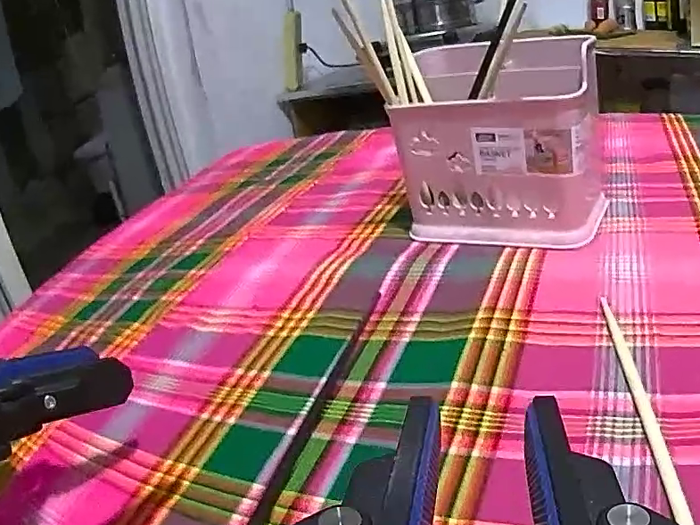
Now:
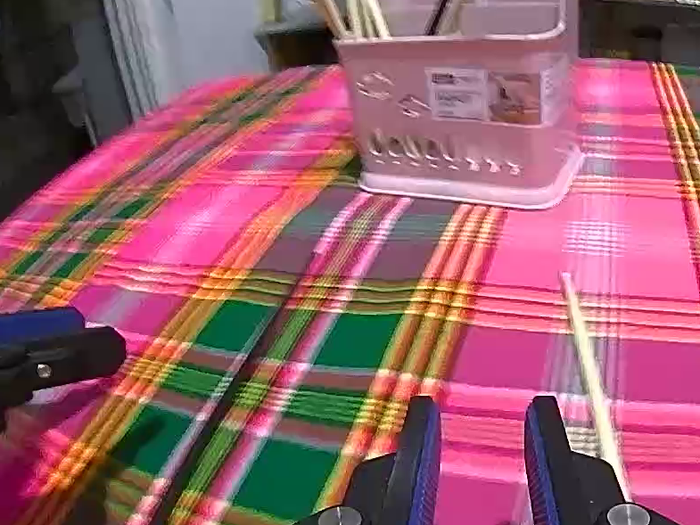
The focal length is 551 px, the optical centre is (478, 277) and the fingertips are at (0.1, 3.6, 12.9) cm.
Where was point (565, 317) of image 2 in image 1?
[606, 333]
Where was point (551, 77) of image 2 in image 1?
[579, 132]
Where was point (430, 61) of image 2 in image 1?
[473, 121]
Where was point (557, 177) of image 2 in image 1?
[587, 220]
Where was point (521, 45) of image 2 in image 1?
[552, 104]
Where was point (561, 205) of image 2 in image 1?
[592, 244]
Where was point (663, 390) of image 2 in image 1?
[694, 384]
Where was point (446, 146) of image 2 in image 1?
[489, 197]
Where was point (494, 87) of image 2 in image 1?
[530, 142]
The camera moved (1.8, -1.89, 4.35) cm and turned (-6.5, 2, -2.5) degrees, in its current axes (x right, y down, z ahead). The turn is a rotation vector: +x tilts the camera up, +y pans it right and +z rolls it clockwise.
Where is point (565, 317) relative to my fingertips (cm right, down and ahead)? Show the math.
Match in image 1: (606, 333)
Lens distortion: small
Corrected for the turn = (606, 333) rotated by (6.5, -2, 2.5) degrees = (584, 275)
Disparity in y = 275 − 317 = -42 px
Pixels from centre = 275 − 277 = -2 px
Depth = (focal length × move down − pixels from centre × move ahead) / disparity = (551 × (-1.89) − (-2) × 4.35) / (-42) = (-1041.39 − (-8.7)) / (-42) = -1032.69 / (-42) = 24.6 cm
Right of the camera = (x − centre x) × depth / focal length = (565 − 478) × 24.6 / 551 = 3.9 cm
Down from the camera = (y − centre y) × depth / focal length = (317 − 277) × 24.6 / 551 = 1.8 cm
From the fingertips = (right, down, depth) − fingertips = (3.9, 1.8, 24.6) − (0.1, 3.6, 12.9) = (3.8, -1.8, 11.7) cm
Between the fingers? no
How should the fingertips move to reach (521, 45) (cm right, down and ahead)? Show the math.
Match in image 1: (552, 104)
Lens distortion: too large to triangulate
Depth by eye ≈ 28.1 cm
Right of the camera ≈ 2.3 cm
Down from the camera ≈ -12.7 cm
From the fingertips = (right, down, depth) − fingertips = (2.3, -12.7, 28.1) − (0.1, 3.6, 12.9) = (2.2, -16.3, 15.2) cm
Between the fingers? no
